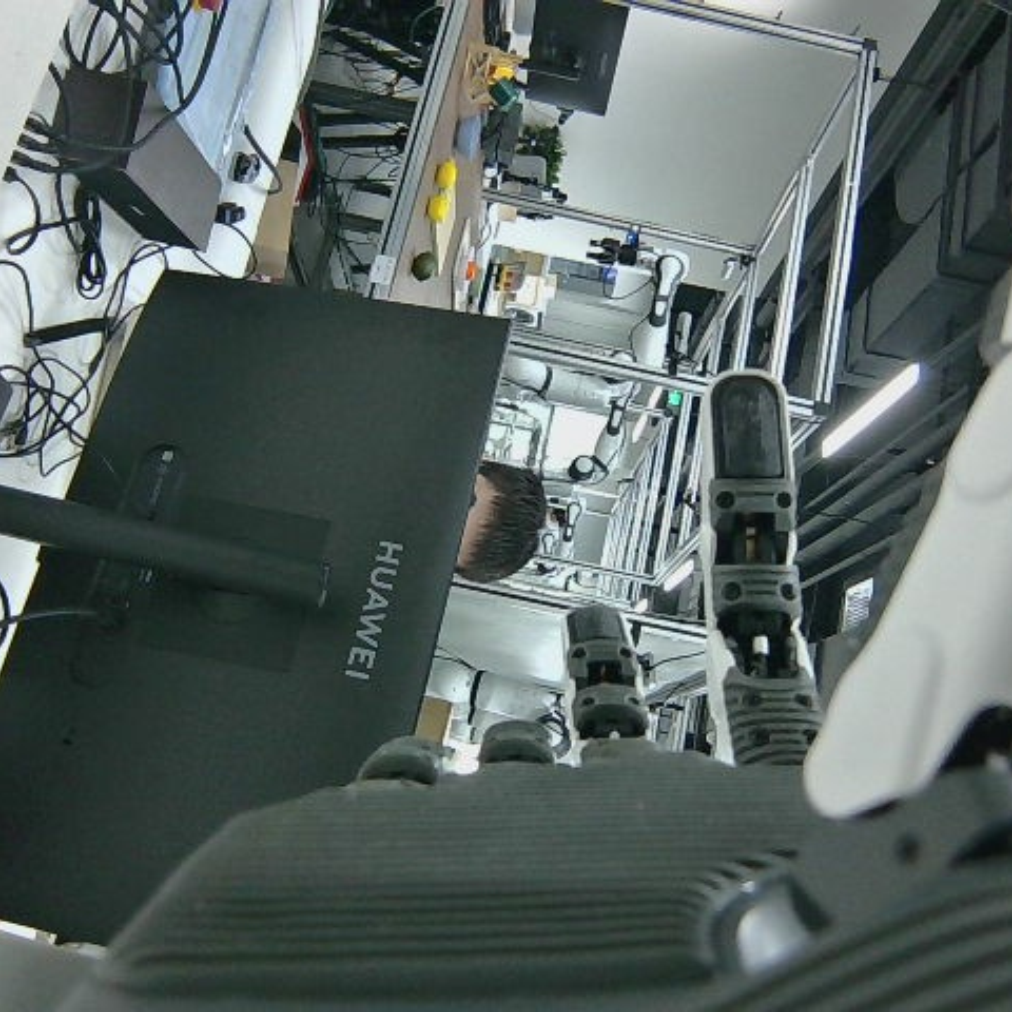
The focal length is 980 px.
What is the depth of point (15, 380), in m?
0.863
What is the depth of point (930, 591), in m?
0.096
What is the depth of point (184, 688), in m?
0.724
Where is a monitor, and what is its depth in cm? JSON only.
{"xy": [298, 422], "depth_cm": 79.3}
